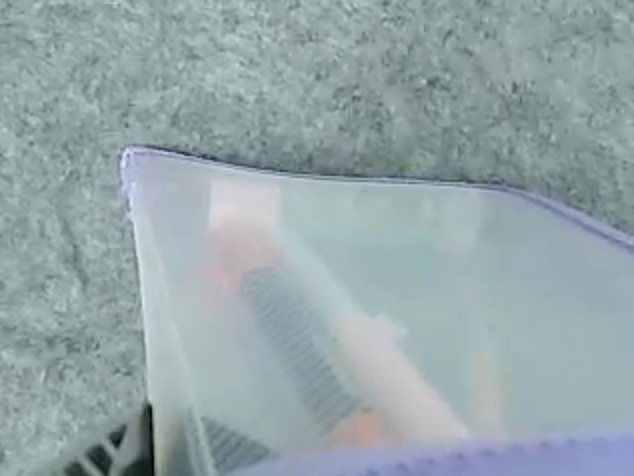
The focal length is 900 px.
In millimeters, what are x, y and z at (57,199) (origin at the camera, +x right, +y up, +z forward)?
(-80, 12, 274)

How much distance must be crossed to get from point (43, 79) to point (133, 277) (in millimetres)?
68

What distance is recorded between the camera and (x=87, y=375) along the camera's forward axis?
0.27 meters

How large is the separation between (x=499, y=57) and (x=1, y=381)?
19.7 centimetres

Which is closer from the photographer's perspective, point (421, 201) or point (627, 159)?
point (421, 201)

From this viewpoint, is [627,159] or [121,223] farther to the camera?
[627,159]

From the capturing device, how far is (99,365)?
0.886ft

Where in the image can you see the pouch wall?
(433, 329)

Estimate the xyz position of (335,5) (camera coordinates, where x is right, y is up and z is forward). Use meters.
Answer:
(0.006, 0.078, 0.309)

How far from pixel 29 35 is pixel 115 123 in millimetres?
38

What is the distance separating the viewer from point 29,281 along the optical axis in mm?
268

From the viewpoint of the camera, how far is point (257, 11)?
302 mm

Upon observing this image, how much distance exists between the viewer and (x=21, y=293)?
0.877ft

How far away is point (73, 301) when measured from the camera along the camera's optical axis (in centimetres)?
27.1

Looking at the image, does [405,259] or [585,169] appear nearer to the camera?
[405,259]

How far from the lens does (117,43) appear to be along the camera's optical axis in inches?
11.30

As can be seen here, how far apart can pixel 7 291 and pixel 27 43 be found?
0.08m

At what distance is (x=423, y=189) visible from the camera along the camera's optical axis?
30.5 centimetres
